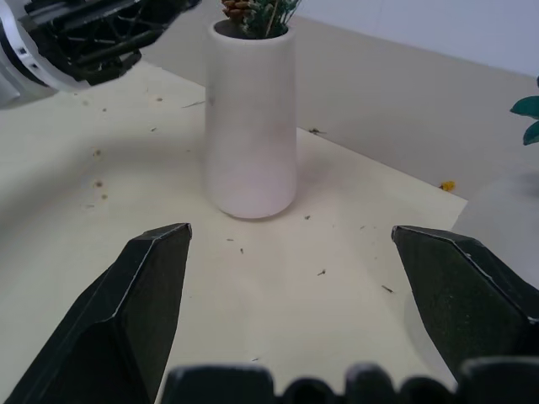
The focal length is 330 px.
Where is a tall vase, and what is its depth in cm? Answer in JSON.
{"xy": [249, 159], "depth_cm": 24.4}
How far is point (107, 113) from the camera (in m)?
0.403
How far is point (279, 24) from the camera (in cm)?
20.9
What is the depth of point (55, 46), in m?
0.185
